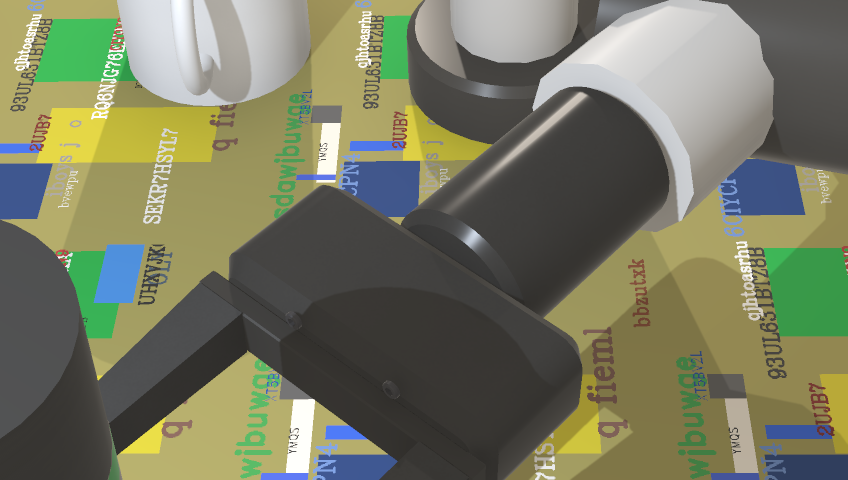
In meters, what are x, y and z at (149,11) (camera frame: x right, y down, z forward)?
(-0.126, -0.105, 0.742)

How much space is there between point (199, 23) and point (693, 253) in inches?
9.71

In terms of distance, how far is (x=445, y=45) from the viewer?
744 millimetres

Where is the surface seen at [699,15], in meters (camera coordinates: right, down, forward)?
(0.081, -0.066, 0.473)

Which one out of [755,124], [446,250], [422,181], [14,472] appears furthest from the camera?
[422,181]

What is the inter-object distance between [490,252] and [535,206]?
0.065 feet

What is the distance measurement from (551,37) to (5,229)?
461 mm

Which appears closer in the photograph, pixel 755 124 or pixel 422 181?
pixel 755 124

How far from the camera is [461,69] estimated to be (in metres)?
0.731

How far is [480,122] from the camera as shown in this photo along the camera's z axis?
734mm

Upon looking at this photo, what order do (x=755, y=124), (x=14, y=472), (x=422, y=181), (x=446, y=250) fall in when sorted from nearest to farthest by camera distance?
(x=14, y=472) < (x=446, y=250) < (x=755, y=124) < (x=422, y=181)

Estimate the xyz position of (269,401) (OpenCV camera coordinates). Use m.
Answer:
(-0.061, 0.064, 0.639)

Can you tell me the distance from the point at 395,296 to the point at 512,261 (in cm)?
3.2

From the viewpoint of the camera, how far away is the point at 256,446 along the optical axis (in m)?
0.623

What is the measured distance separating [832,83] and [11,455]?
288 millimetres

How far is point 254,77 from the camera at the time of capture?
30.22 inches

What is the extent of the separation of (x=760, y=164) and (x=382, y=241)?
344 millimetres

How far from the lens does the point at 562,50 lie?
73.9 centimetres

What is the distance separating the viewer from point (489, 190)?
17.04 inches

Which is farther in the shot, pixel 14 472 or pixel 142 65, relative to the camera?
pixel 142 65

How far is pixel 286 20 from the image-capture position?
0.763 m

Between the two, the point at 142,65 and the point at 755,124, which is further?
the point at 142,65

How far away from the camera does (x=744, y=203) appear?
713mm
